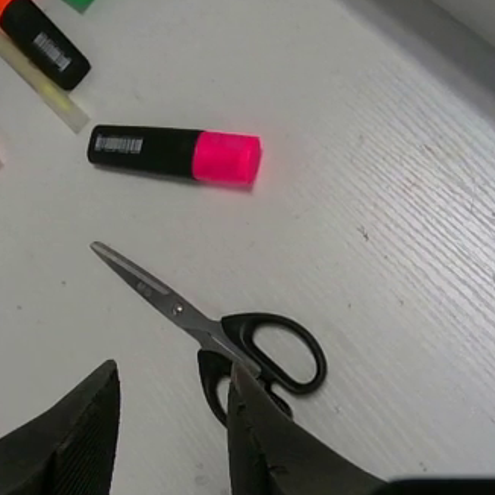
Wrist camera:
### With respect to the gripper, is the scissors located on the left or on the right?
Right.

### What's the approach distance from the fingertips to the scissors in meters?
0.105 metres.

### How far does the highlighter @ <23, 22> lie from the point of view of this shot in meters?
0.380 metres.

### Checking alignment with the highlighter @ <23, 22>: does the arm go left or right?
Left.

